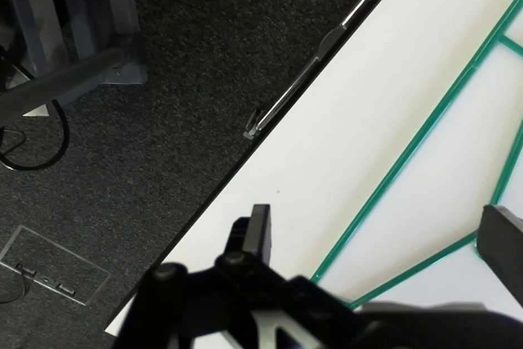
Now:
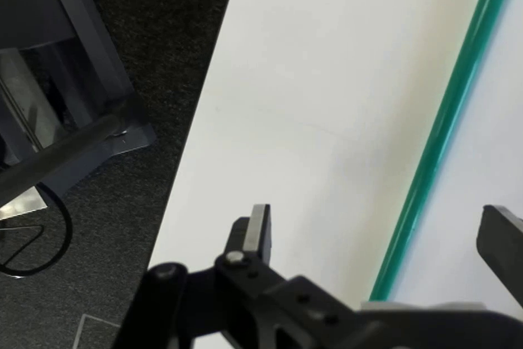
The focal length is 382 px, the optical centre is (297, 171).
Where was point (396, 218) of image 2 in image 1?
[383, 177]
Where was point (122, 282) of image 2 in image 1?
[70, 202]
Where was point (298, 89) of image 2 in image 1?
[359, 98]
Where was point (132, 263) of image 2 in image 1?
[86, 187]
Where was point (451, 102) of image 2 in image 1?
[428, 125]
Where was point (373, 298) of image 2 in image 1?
[357, 218]
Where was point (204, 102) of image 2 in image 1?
[310, 91]
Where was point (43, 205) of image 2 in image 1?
[45, 113]
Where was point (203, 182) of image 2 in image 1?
[291, 132]
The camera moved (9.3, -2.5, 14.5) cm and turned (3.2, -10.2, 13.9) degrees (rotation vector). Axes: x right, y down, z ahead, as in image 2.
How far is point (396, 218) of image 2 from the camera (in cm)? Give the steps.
In image 1: (383, 177)
Lens distortion: small
Corrected for the turn = (383, 177) rotated by (-3.2, 10.2, -13.9) degrees = (459, 169)
Disparity in x = 459 − 396 = 63 px
Pixels from centre = 459 − 297 = 162 px
Depth = (focal length × move right − pixels from centre × move ahead) ÷ disparity = (382 × 9.3 − 162 × 14.5) ÷ 63 = (3552.6 − 2349) ÷ 63 = 1203.6 ÷ 63 = 19.1 cm
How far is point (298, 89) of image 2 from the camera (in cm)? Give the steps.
In image 1: (359, 98)
Lens distortion: small
Corrected for the turn = (359, 98) rotated by (-3.2, 10.2, -13.9) degrees = (412, 96)
Disparity in x = 412 − 298 = 114 px
Pixels from centre = 412 − 297 = 115 px
Depth = (focal length × move right − pixels from centre × move ahead) ÷ disparity = (382 × 9.3 − 115 × 14.5) ÷ 114 = (3552.6 − 1667.5) ÷ 114 = 1885.1 ÷ 114 = 16.5 cm
